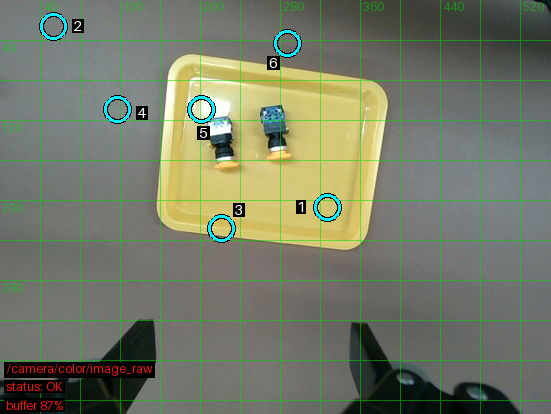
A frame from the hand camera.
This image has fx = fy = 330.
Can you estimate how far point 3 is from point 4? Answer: 24.9 cm.
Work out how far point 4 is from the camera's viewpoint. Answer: 52.0 cm.
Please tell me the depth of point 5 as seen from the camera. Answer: 52.5 cm.
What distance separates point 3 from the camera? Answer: 53.0 cm.
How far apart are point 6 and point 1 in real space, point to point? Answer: 26.7 cm.
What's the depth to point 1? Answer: 55.1 cm.
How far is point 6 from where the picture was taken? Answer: 51.8 cm.
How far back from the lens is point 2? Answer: 50.2 cm.
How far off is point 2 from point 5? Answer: 25.3 cm.
